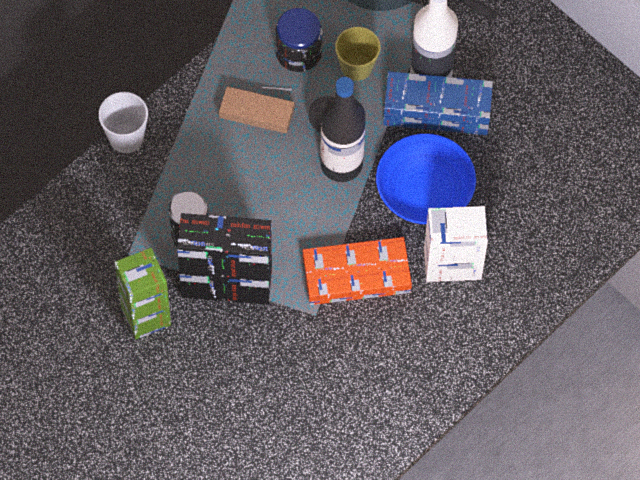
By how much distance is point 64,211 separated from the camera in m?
4.849

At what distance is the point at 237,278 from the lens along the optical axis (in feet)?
15.364

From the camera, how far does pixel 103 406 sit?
470.0cm

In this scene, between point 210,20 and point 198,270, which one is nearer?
point 198,270

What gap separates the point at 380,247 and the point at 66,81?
3.122ft

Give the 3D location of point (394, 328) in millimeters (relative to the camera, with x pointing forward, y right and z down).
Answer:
(4764, 129, 153)

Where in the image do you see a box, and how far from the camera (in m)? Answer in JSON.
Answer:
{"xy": [356, 271], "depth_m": 4.763}

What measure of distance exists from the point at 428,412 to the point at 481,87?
0.599 m

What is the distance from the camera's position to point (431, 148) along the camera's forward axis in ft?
16.001

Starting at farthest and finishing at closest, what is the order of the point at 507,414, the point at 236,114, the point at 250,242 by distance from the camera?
the point at 507,414 → the point at 236,114 → the point at 250,242

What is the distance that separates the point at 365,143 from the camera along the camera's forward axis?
16.098ft

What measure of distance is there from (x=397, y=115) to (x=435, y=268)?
1.004 feet

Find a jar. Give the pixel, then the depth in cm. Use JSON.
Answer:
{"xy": [298, 40], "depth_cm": 487.7}

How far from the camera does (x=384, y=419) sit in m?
4.696

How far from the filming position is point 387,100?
4865 millimetres

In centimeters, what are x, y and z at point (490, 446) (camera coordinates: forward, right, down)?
(558.9, 34.6, 41.9)

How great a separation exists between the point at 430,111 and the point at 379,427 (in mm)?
578

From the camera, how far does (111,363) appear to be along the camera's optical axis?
15.526 feet

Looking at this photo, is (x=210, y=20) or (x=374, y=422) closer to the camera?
(x=374, y=422)
